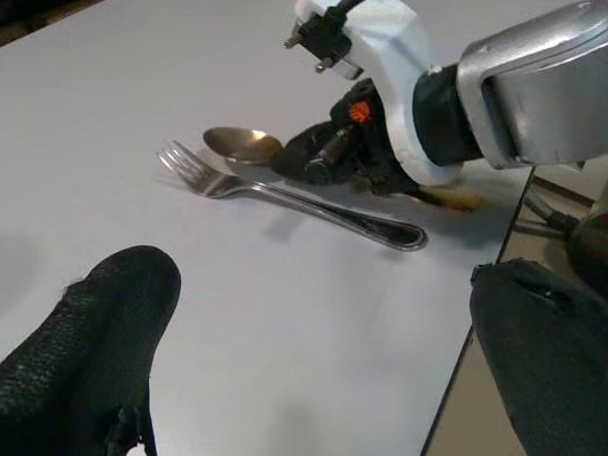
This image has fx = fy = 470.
When you look at this picture and think about how far things are from the camera, which would you say is nearer, the point at (470, 206) or the point at (570, 297)? Tell me briefly. The point at (570, 297), by the look of it.
When you look at this picture and think about how far things are from the camera, which would you say is nearer, the point at (455, 125) or the point at (206, 248)? Tell me briefly. The point at (455, 125), by the look of it.
When you look at this picture and think about how far things are from the camera, which would you say is nearer, the point at (329, 340) or the point at (301, 432)? Tell me briefly. The point at (301, 432), by the look of it.
Camera-to-point at (337, 222) range? Tell me briefly. 26.9 cm or so.
